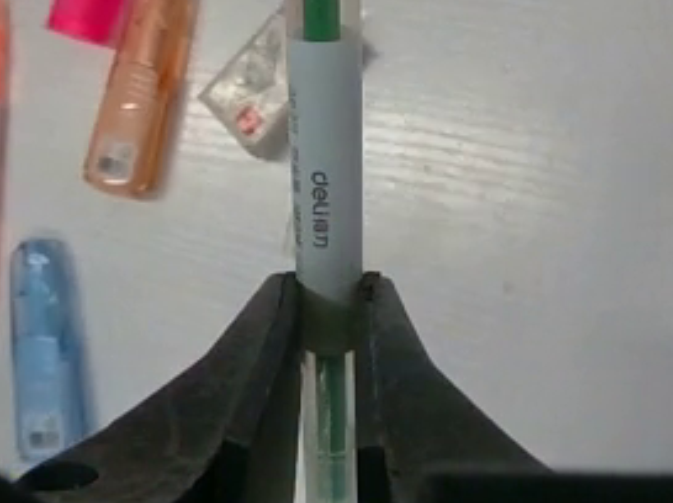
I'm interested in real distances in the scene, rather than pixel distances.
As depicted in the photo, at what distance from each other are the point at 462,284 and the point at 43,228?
16.7 cm

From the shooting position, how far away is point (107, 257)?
1.225 ft

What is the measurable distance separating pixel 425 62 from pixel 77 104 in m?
0.139

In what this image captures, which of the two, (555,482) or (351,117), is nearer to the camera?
(555,482)

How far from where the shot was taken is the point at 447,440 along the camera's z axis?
3.36 inches

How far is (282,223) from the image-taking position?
0.350m

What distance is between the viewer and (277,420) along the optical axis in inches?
3.58

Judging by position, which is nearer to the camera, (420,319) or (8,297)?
(420,319)

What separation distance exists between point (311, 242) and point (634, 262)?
204 millimetres

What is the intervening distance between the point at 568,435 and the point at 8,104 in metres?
0.248

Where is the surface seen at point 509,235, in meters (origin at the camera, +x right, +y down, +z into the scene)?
(0.058, -0.006, 0.325)

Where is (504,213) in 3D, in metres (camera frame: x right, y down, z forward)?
(0.057, -0.013, 0.325)

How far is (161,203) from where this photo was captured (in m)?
0.366

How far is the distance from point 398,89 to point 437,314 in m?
0.079

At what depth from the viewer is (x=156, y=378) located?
0.367 m

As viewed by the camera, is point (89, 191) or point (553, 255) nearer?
point (553, 255)

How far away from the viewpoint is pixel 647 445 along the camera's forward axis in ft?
1.022

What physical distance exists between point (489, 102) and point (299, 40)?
211 millimetres

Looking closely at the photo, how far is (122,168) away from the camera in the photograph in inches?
14.04

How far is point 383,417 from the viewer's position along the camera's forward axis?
91mm

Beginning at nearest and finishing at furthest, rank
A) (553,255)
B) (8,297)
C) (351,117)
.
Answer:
(351,117)
(553,255)
(8,297)

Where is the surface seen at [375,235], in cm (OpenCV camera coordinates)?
(1.4, -0.6, 34.0)

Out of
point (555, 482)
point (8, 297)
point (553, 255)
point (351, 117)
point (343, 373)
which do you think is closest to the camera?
point (555, 482)
